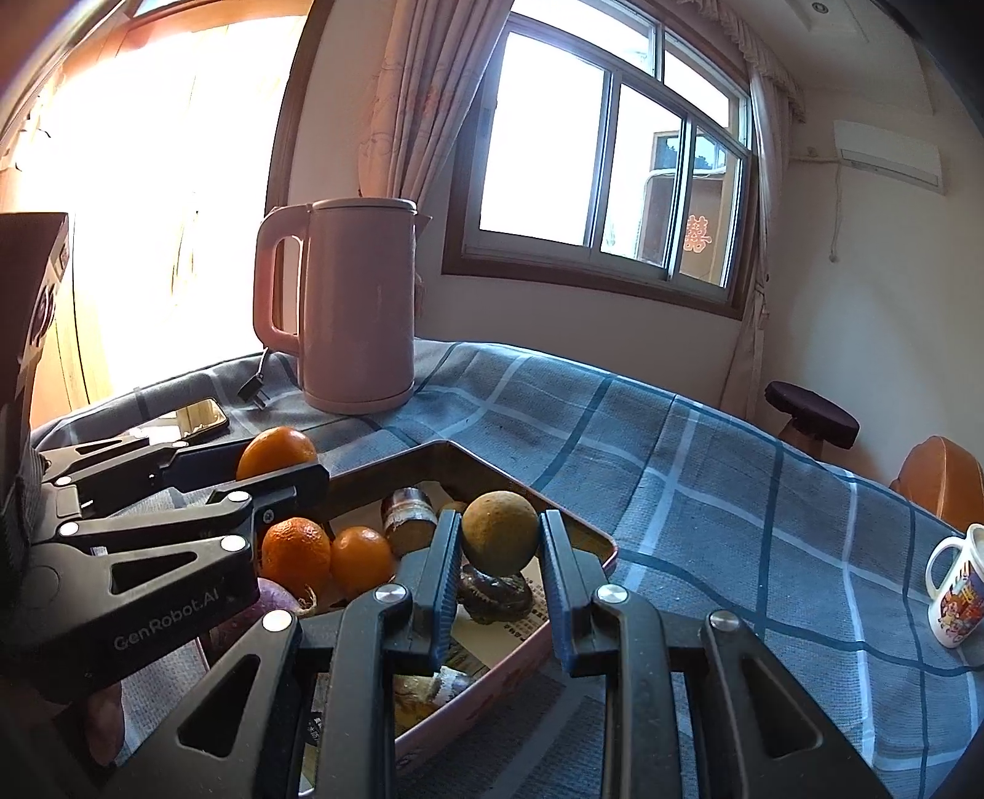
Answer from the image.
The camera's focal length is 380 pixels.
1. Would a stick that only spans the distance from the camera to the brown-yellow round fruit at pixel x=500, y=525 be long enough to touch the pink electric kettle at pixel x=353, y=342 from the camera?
no
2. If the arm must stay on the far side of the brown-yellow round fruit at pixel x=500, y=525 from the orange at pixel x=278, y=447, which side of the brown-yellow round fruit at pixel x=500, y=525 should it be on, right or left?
right
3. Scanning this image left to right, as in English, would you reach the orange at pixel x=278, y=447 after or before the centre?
before
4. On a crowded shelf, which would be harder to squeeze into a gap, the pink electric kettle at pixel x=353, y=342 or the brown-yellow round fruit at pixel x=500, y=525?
the pink electric kettle
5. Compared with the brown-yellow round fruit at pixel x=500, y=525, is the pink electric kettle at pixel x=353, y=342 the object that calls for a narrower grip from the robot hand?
no
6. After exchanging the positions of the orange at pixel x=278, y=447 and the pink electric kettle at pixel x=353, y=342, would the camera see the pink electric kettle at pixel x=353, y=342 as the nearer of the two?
yes
